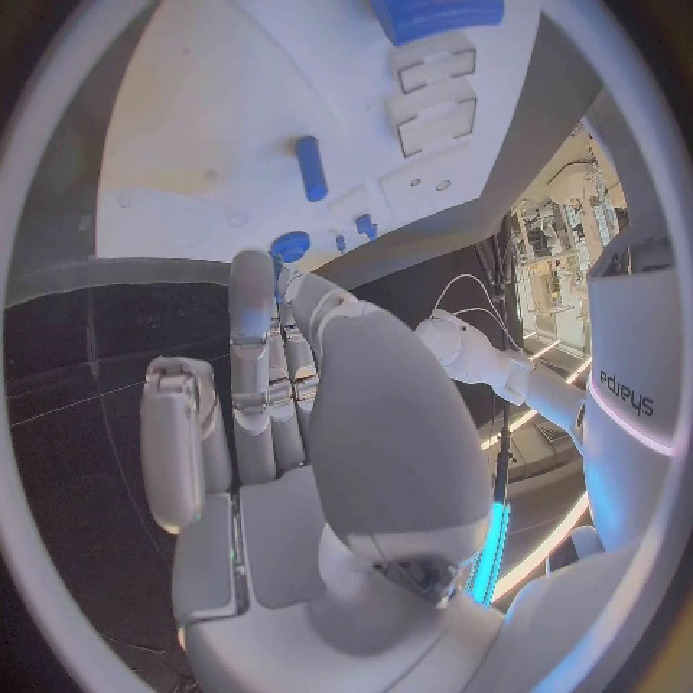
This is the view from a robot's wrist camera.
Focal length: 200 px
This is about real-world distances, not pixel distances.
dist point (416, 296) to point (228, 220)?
68.9 cm
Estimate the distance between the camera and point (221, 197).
14.3 cm
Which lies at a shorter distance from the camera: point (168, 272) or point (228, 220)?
point (228, 220)
